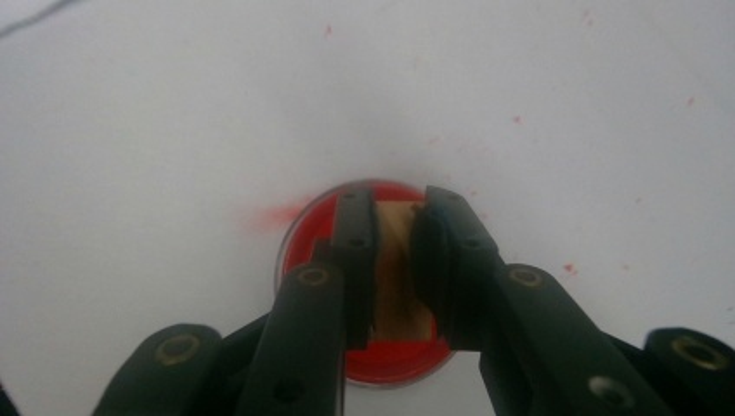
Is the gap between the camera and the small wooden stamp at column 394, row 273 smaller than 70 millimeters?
No
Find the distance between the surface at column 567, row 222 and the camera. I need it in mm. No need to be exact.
It's roughly 179 millimeters from the lens.
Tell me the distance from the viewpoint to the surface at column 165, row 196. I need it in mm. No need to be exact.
The camera is 152 millimeters from the surface at column 165, row 196.
